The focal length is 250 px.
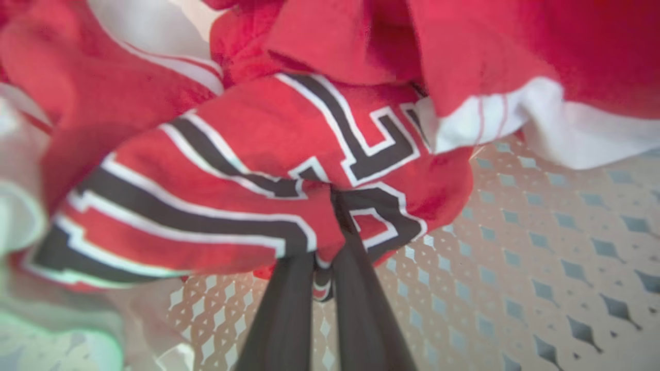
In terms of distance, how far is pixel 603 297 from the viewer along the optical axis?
7.2 centimetres

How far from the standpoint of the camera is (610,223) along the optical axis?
3.06 inches

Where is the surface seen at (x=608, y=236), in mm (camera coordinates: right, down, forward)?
(90, 19, 77)

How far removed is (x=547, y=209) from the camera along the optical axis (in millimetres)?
94

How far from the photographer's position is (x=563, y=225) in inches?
3.47

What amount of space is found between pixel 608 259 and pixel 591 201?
0.021 m

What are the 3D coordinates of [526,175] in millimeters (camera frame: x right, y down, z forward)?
(84, -1, 106)

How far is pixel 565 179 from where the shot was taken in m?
0.094

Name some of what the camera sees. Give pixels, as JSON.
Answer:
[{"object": "red jersey", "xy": [242, 155]}]

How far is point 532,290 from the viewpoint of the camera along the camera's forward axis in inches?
3.43

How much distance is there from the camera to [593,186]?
0.283ft

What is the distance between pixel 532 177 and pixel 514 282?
0.044 metres

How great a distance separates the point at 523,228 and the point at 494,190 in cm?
2.1

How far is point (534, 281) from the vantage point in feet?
0.287
